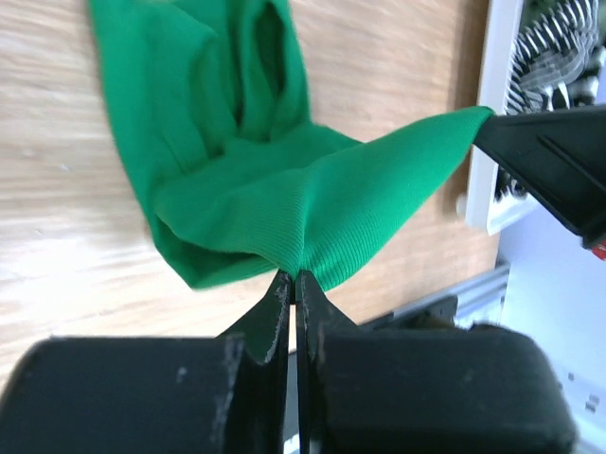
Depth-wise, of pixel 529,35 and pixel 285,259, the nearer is pixel 285,259.
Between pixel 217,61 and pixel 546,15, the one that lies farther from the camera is pixel 546,15.
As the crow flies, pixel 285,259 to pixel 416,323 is 0.427 m.
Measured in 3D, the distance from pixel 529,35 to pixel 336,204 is 0.449 m.
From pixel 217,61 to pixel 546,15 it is 0.424 m.
